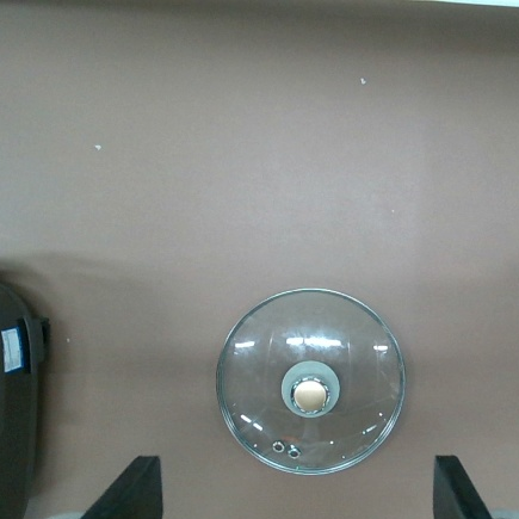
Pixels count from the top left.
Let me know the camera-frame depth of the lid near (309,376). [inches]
Estimated at 21.5 inches.

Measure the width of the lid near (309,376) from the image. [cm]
23.7 centimeters, roughly.

